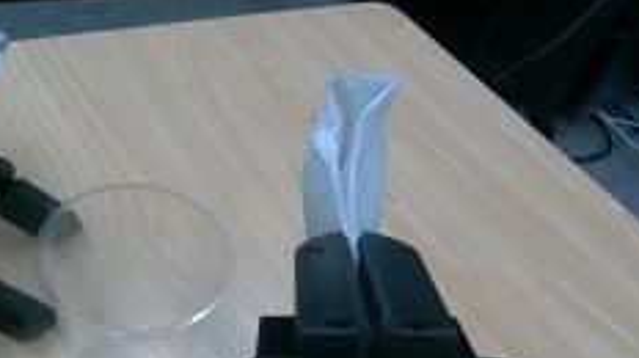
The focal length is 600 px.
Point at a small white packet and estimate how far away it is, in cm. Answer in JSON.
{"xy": [342, 183], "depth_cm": 12.4}
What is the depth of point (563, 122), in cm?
170.2
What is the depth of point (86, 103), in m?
0.400
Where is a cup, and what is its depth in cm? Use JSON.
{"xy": [130, 243], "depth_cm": 25.5}
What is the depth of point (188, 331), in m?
0.209
